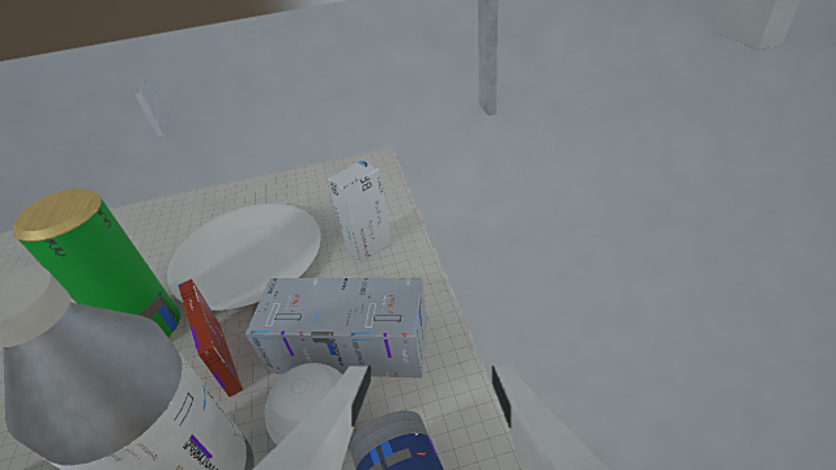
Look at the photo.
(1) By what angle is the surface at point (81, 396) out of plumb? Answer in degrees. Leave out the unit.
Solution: 30
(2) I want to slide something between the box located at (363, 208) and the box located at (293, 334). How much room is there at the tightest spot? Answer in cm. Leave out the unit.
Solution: 7
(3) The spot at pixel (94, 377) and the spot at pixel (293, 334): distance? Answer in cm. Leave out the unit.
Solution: 13
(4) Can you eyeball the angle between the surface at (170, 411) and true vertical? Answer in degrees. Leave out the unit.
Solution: 0
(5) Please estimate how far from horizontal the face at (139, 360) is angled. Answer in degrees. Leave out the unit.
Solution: 60
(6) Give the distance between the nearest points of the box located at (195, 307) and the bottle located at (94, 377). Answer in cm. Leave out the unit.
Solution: 2
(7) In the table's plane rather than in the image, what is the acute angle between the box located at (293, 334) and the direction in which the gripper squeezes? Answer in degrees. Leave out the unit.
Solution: 4
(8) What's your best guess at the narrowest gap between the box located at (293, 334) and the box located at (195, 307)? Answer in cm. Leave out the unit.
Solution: 2
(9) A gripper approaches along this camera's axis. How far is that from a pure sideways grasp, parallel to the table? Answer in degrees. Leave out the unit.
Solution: 42
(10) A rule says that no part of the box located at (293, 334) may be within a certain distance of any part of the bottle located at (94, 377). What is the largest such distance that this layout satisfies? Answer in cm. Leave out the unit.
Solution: 5
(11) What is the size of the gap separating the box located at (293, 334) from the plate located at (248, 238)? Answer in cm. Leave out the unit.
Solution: 2
